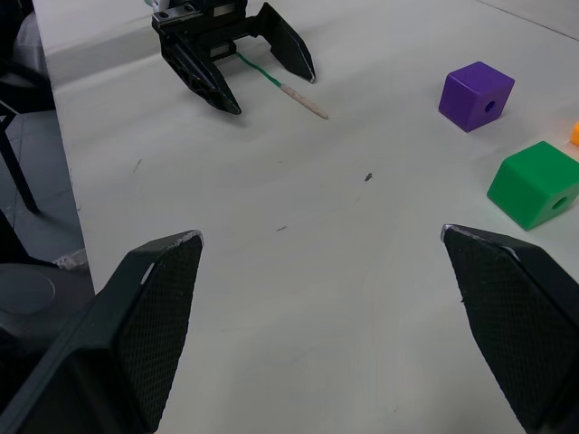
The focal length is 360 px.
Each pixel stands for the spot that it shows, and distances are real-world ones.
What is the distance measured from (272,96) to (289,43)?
4.6 centimetres

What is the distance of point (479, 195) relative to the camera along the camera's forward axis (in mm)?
222

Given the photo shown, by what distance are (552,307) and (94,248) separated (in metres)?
0.267

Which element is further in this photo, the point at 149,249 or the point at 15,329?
the point at 15,329

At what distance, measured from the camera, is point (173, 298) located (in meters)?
0.080

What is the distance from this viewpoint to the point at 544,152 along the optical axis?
0.198 meters

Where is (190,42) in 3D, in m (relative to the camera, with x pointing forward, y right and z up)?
(0.271, -0.077, 0.133)

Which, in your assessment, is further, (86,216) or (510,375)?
(86,216)

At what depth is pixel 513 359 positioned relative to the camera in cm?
7.3

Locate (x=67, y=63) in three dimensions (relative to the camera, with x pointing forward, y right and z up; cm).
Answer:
(39.3, -25.0, 16.9)

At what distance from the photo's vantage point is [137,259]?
74mm

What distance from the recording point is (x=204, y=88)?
10.48 inches

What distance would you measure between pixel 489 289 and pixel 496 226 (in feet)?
0.483

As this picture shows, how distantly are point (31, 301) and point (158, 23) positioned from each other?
25.4cm

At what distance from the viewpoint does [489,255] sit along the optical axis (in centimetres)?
8.0

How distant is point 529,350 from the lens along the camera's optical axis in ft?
0.221

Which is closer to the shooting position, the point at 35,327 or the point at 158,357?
the point at 158,357

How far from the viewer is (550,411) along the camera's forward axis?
0.063 meters

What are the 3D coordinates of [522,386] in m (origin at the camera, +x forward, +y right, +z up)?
(0.070, 0.047, -0.035)

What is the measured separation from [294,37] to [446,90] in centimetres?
13.1

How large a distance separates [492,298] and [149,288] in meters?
0.074
